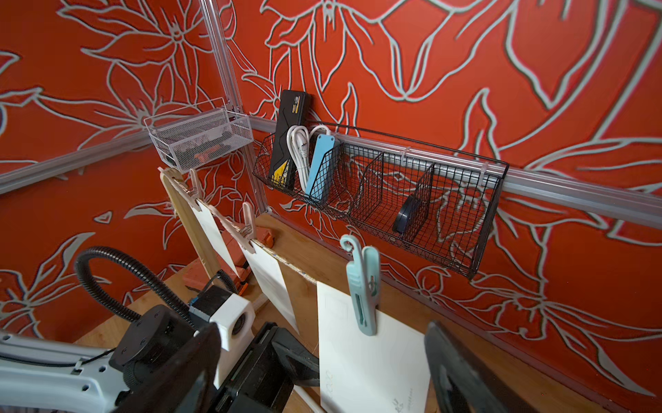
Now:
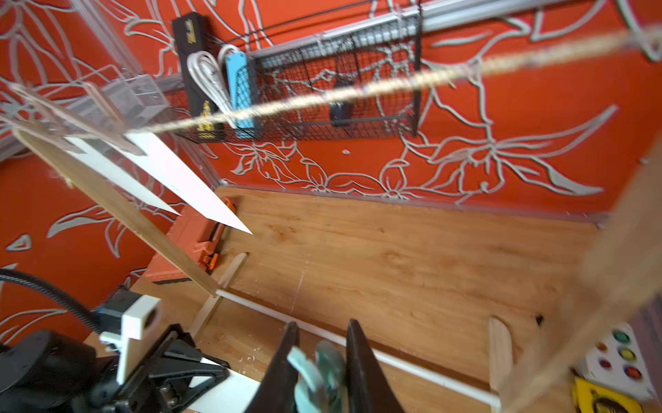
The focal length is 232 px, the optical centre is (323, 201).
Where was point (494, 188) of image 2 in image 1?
[534, 338]
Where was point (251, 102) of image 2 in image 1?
[327, 178]
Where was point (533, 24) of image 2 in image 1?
[612, 225]
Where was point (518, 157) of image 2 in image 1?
[567, 323]
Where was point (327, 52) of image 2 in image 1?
[407, 164]
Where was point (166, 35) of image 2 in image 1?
[273, 92]
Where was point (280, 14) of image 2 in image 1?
[376, 122]
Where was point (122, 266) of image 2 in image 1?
[165, 257]
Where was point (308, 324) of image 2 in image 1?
[312, 400]
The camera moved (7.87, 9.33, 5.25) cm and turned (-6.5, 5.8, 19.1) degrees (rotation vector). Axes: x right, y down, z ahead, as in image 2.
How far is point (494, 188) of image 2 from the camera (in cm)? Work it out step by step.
Match in image 1: (534, 338)
Lens distortion: small, but non-square pixels can throw off triangulation
Depth by eye ~ 53.6 cm
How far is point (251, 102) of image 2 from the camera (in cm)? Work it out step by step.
Match in image 1: (327, 178)
Lens distortion: small, but non-square pixels can throw off triangulation
Depth by eye ~ 49.5 cm
